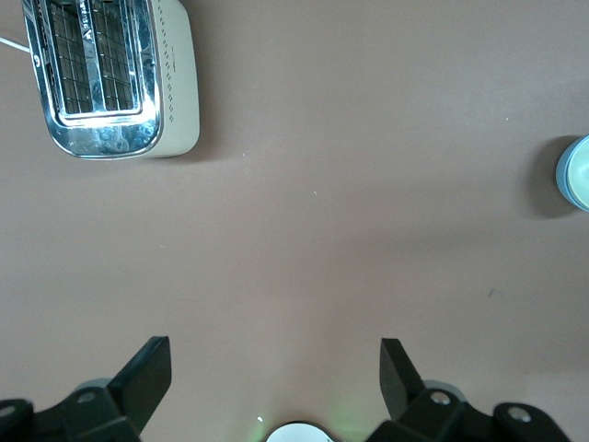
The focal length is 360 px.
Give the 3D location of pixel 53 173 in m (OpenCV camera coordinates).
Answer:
(-0.437, -0.092, 0.634)

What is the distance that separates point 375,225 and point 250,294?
26.0cm

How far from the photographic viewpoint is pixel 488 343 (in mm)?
667

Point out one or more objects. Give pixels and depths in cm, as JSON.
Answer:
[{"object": "blue bowl", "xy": [560, 176], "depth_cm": 56.7}]

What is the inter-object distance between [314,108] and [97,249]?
471mm

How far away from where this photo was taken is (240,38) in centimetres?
57.8

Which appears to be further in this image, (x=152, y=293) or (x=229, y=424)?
(x=229, y=424)

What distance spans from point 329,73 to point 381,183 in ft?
0.666

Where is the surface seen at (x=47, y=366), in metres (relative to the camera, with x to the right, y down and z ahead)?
(-0.504, 0.284, 0.712)

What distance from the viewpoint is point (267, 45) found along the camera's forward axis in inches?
22.77

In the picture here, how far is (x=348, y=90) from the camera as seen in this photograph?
587mm

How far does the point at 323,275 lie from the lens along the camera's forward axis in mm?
653

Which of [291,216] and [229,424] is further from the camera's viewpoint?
[229,424]

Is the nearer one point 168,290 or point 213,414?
point 168,290

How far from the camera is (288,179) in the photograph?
0.620 metres

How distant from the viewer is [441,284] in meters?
0.647

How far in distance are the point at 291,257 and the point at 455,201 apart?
30.3 centimetres

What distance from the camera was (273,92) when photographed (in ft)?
1.943
